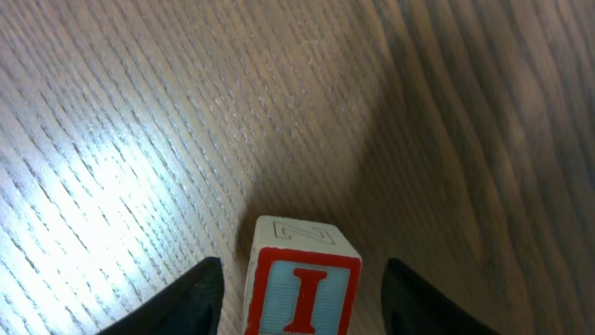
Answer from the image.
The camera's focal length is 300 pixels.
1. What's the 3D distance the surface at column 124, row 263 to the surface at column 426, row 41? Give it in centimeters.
13.8
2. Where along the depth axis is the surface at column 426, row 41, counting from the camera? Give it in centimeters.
11.4
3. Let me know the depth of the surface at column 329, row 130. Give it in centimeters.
11.2
